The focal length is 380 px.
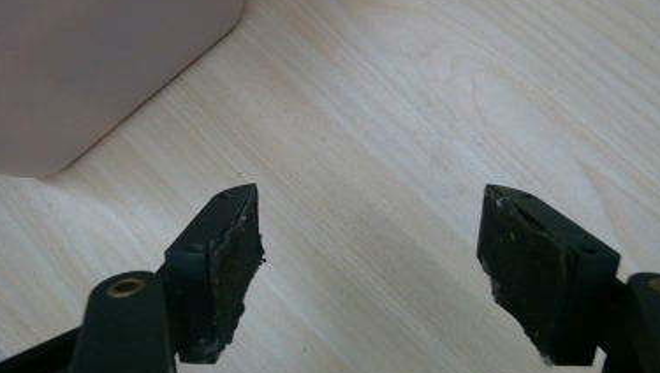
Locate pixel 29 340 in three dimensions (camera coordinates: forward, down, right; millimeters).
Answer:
(178, 71, -140)

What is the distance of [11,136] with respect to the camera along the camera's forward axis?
0.490ft

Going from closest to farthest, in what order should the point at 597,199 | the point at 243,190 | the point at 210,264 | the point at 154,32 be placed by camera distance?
the point at 210,264, the point at 243,190, the point at 154,32, the point at 597,199

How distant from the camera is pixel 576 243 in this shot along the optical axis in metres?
0.068

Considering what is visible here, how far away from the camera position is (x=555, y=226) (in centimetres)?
7.5

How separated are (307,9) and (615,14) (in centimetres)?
16.3

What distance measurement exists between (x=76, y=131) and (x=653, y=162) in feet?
0.900

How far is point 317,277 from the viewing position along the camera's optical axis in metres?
0.180

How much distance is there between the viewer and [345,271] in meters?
0.180

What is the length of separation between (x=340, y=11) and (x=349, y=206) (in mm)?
105

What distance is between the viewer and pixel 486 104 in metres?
0.192

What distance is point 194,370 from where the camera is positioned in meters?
0.174

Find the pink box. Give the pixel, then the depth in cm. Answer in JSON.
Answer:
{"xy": [95, 62], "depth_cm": 15.1}

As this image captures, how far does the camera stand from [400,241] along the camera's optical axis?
0.596 feet

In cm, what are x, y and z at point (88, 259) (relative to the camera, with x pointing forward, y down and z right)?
(18.4, 3.5, -11.5)

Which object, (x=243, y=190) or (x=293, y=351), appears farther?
(x=293, y=351)

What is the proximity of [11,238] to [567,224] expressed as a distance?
23.2 centimetres

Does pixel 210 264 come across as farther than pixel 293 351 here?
No
